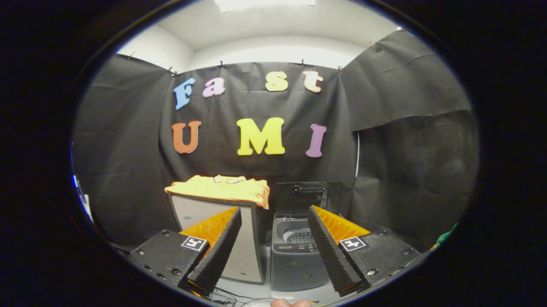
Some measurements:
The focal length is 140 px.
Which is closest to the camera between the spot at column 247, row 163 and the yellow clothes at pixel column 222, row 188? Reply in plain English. Between the spot at column 247, row 163 and the yellow clothes at pixel column 222, row 188, the one more in the foreground is the yellow clothes at pixel column 222, row 188.
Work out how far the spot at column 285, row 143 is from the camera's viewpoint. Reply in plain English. The image puts the spot at column 285, row 143 at a depth of 40.7 inches.
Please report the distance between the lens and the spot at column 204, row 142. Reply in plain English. Measured from the camera, the spot at column 204, row 142 is 39.9 inches away.
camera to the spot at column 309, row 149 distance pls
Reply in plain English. In this image, the depth of the spot at column 309, row 149 is roughly 41.3 inches.
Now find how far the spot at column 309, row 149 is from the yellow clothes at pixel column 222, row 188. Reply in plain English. Going straight from the yellow clothes at pixel column 222, row 188 to the spot at column 309, row 149 covers 29.2 inches.
